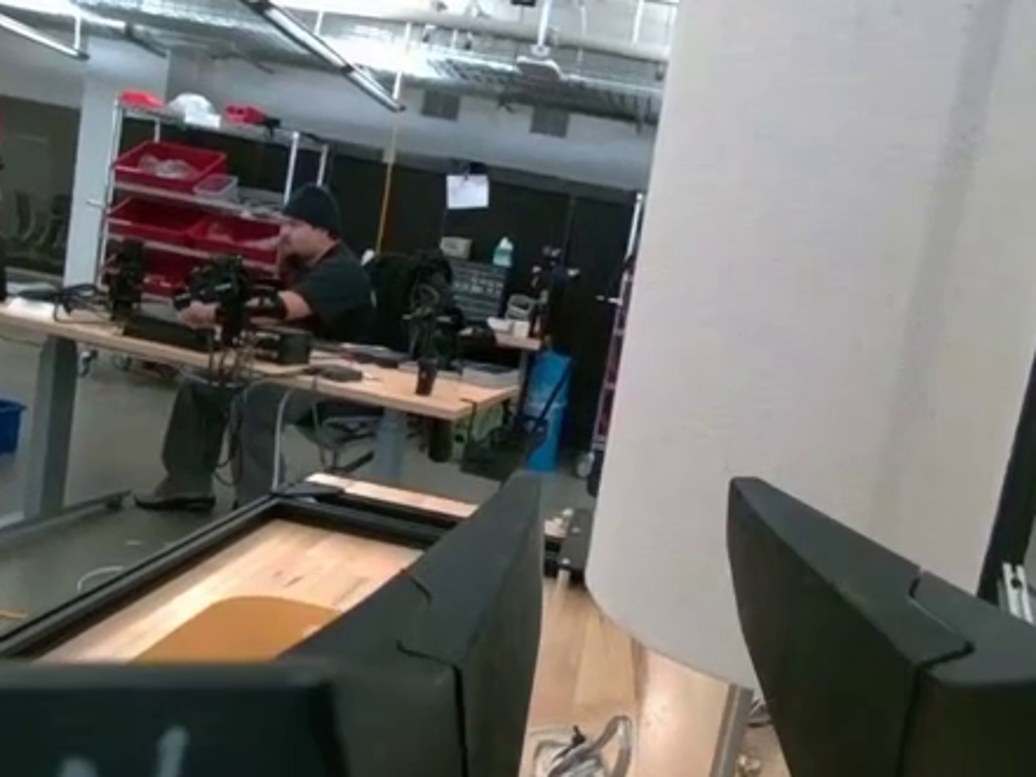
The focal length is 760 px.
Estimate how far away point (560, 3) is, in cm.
427.7
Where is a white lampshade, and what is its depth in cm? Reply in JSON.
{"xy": [882, 85], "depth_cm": 23.3}
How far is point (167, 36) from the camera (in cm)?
489.3
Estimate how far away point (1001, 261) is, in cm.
24.2
